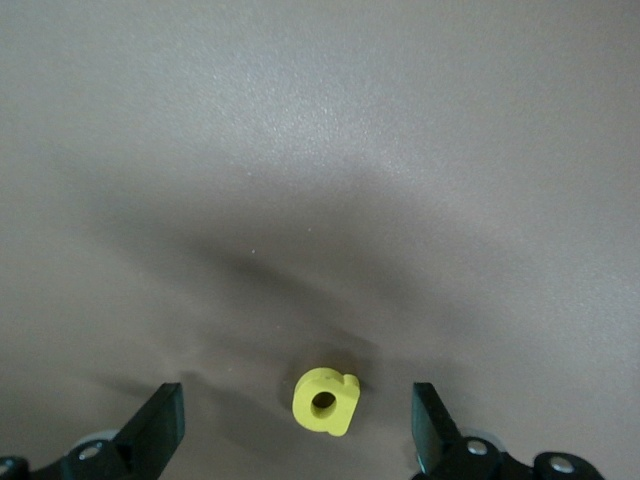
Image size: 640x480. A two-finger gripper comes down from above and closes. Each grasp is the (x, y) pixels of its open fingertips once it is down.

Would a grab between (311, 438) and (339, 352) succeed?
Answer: Yes

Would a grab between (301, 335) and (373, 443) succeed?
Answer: Yes

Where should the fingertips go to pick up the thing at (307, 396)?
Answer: [[268, 381], [377, 409]]

